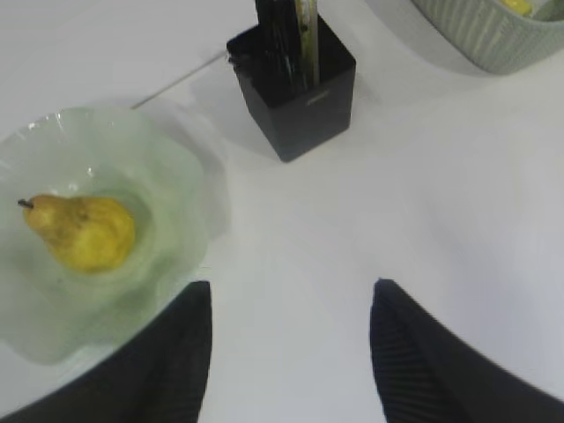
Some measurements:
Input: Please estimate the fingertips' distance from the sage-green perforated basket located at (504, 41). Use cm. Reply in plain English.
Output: Straight-line range from the fingertips to the sage-green perforated basket: 34.0cm.
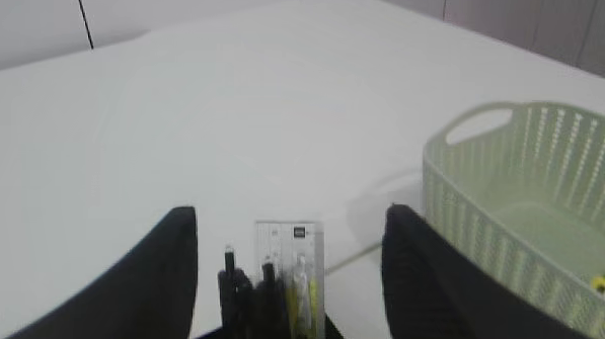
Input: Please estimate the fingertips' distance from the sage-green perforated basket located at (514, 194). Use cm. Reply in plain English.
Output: Straight-line range from the fingertips to the sage-green perforated basket: 35.7cm.
